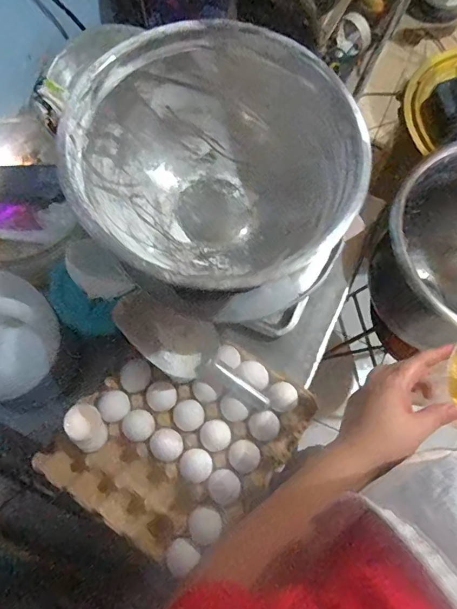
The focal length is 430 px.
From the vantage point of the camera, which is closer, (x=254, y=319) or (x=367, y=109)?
(x=254, y=319)

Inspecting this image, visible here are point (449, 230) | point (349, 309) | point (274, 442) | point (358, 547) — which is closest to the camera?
point (358, 547)

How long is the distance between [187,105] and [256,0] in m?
0.309

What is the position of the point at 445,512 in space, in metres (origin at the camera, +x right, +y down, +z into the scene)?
(0.117, 0.112, 0.232)

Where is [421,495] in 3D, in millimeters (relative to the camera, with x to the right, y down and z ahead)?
(117, 115, 260)

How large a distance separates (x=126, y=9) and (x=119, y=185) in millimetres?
545

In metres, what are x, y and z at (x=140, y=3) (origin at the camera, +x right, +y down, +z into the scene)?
(-0.164, -0.562, 0.803)

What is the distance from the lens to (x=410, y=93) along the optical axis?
1159 mm

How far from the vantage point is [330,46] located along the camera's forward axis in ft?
3.256

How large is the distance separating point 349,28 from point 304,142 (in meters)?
0.700

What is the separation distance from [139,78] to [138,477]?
51.2 centimetres

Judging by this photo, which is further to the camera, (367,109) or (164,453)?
(367,109)

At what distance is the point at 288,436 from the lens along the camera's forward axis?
603 millimetres

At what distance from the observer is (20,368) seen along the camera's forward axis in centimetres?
52.7

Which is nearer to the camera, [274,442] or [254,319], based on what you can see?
[274,442]

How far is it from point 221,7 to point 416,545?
808mm

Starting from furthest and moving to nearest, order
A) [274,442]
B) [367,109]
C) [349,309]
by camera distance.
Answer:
[367,109]
[349,309]
[274,442]

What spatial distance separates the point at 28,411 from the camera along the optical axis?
25.35 inches

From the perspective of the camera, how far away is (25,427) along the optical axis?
25.48 inches

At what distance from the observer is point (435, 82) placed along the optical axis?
3.821 ft

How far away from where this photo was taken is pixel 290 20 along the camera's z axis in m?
0.714

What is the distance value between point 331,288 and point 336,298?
0.072 ft

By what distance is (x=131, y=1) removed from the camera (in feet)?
2.732
